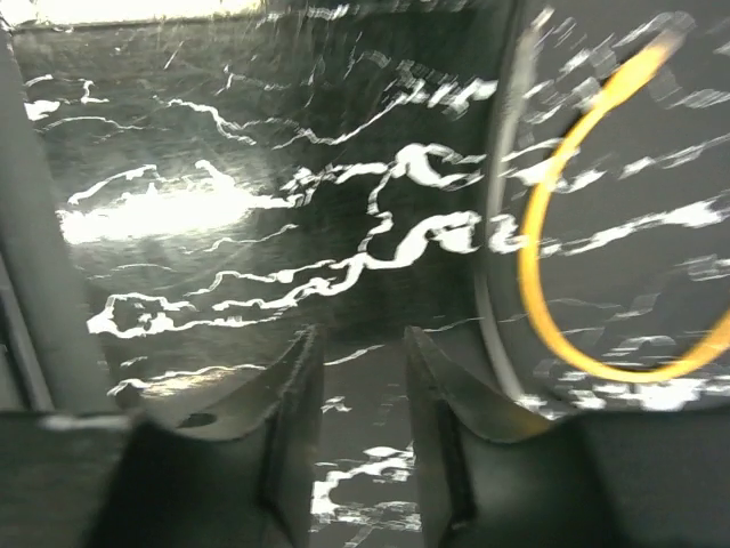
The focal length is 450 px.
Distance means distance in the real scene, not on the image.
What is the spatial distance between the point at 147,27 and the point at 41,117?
0.210 ft

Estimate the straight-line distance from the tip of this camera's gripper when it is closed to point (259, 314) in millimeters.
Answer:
110

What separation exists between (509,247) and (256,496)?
22.7 centimetres

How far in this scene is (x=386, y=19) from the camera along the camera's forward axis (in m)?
0.219

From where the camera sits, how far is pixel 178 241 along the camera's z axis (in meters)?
0.227

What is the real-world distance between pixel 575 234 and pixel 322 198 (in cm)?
15.1

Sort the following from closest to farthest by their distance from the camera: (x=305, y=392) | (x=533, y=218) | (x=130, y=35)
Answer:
(x=305, y=392), (x=130, y=35), (x=533, y=218)

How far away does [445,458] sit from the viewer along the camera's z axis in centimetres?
6.7

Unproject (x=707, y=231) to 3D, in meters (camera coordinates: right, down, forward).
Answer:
(0.214, -0.030, 0.279)

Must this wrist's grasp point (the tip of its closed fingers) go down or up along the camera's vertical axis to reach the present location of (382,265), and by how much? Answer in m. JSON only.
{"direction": "up", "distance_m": 0.027}

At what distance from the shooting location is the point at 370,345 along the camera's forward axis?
0.846ft

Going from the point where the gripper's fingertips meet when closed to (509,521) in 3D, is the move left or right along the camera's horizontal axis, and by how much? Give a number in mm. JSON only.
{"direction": "right", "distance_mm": 17}

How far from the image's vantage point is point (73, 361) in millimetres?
232

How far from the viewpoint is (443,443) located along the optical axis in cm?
6.9

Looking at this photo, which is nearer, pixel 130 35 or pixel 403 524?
pixel 130 35

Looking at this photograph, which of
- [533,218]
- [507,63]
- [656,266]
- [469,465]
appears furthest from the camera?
[656,266]

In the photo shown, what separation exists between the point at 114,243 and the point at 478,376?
0.216 m

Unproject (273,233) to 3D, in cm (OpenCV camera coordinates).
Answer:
(-5.0, -2.4, 23.4)

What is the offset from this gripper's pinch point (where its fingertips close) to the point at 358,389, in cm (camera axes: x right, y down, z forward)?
(-0.5, 4.6, 11.4)

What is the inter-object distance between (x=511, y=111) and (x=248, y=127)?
139mm

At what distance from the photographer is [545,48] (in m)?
0.236

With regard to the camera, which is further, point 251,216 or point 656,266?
point 656,266

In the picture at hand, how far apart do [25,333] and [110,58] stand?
142mm

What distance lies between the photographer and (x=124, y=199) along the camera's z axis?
0.218 metres

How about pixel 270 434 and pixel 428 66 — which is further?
pixel 428 66

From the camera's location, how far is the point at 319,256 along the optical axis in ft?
0.791

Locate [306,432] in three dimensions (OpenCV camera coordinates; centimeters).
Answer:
(-1.4, 3.4, 10.0)
